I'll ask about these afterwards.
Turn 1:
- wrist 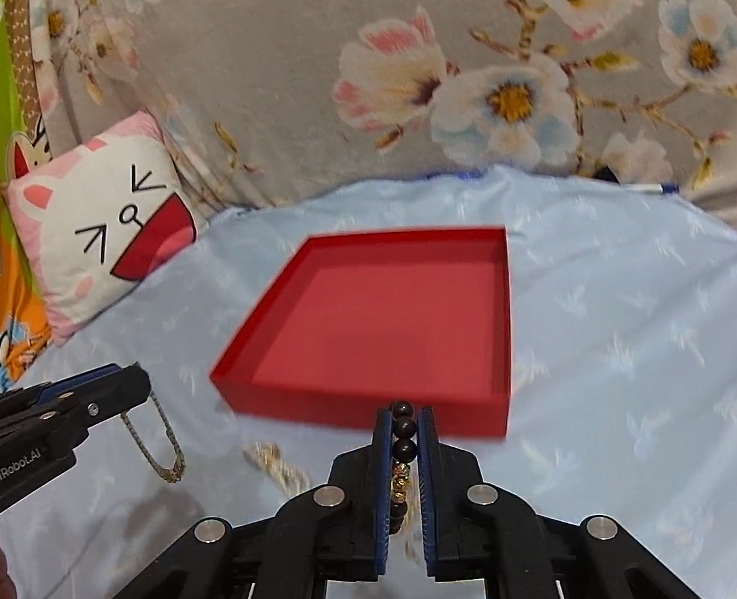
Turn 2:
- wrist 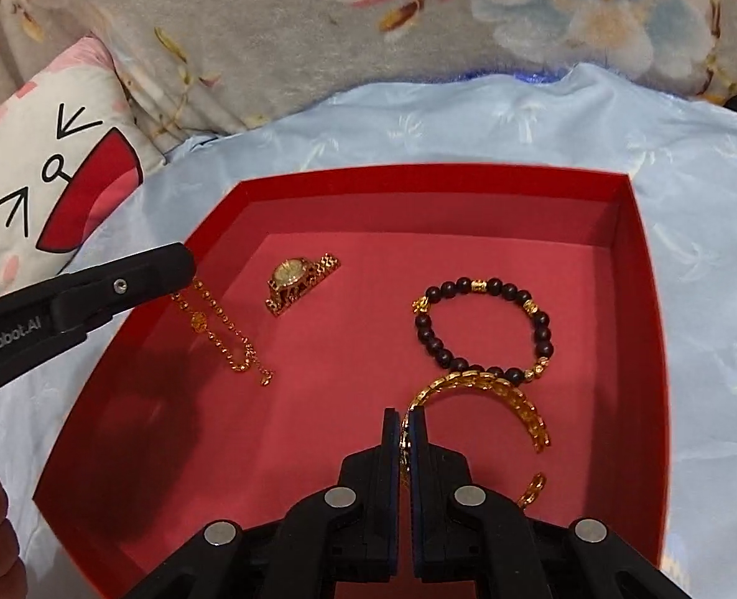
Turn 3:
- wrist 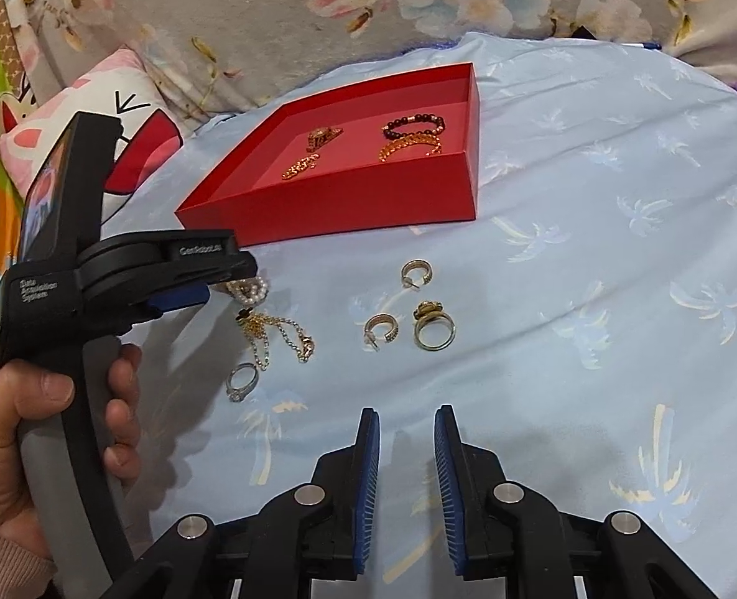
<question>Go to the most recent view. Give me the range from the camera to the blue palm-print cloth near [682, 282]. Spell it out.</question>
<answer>sixteen centimetres</answer>
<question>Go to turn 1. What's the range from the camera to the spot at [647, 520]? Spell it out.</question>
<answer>seventeen centimetres</answer>
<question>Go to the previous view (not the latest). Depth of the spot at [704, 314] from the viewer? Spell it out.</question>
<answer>fourteen centimetres</answer>
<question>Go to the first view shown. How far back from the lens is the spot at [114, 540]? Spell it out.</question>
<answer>twenty-three centimetres</answer>
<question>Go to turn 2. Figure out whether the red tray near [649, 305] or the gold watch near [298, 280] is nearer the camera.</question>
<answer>the red tray</answer>
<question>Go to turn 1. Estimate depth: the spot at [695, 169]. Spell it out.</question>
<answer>forty-two centimetres</answer>
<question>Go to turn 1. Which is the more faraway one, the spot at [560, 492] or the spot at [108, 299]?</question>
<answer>the spot at [108, 299]</answer>
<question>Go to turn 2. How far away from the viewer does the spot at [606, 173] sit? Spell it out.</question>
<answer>fifteen centimetres</answer>
